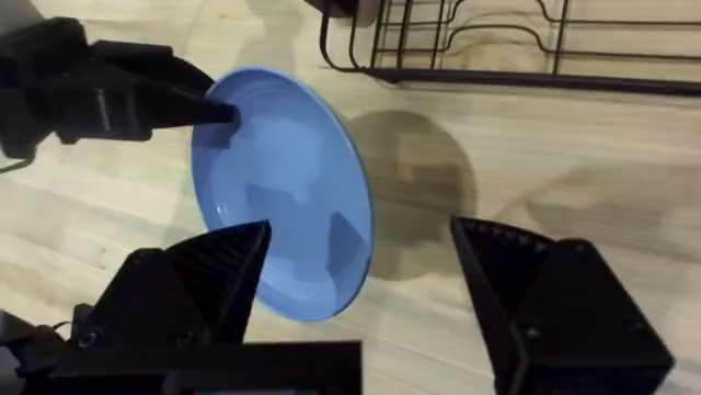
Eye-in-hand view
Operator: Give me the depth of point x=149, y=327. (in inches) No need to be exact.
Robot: 5 inches
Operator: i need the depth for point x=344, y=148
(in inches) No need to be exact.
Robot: 9 inches
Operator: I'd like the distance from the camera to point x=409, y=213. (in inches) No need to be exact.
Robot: 16 inches
